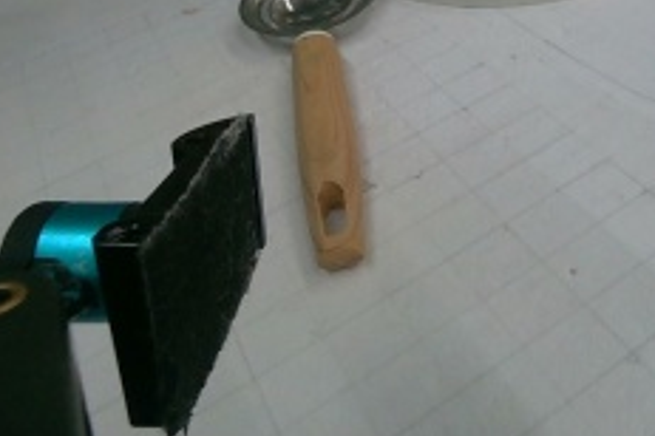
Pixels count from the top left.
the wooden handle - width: 2.2 centimetres.
